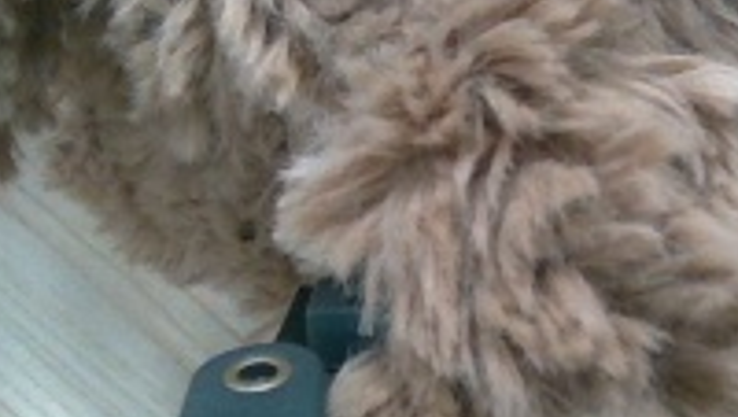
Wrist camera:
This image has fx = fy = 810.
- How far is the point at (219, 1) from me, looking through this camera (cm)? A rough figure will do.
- 8cm
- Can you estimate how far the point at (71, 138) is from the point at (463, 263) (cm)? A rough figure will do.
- 6cm
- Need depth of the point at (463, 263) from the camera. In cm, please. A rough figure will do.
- 7cm
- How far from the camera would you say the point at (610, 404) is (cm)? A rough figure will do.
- 7cm
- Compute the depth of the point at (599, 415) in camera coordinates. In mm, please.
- 65mm
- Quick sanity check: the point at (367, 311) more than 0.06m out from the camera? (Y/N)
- Y
